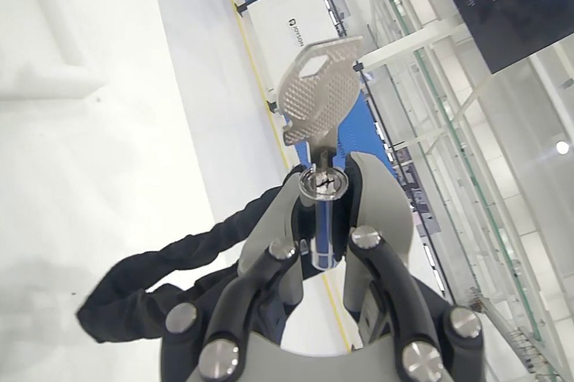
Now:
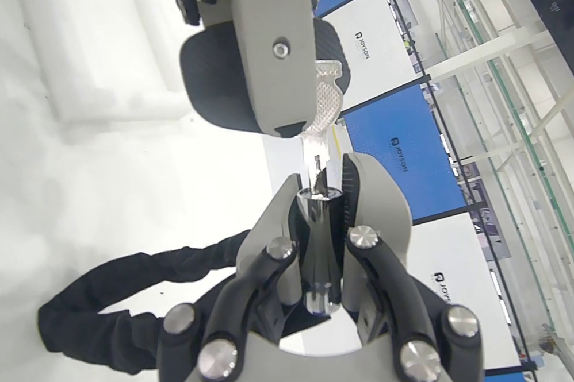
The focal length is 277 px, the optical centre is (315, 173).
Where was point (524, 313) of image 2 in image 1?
[454, 279]
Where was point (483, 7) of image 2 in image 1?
[409, 1]
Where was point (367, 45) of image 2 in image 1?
[301, 33]
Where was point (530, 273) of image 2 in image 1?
[457, 243]
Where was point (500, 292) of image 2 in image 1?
[433, 263]
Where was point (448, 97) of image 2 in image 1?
[381, 86]
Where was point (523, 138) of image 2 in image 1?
[446, 124]
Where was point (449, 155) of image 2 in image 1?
[384, 141]
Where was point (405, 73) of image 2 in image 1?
hidden
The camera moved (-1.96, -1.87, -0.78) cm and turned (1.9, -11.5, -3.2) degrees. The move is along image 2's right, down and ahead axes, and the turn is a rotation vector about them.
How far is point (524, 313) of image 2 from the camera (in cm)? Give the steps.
In image 1: (454, 279)
Lens distortion: too large to triangulate
Depth ≈ 400.8 cm
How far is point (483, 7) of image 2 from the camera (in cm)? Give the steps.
In image 1: (409, 1)
Lens distortion: small
Without the rotation = (409, 1) rotated by (-1.9, 11.5, 3.2) degrees = (484, 5)
Shift in y = 5 − 7 = -2 px, too small to triangulate
Depth ≈ 404.2 cm
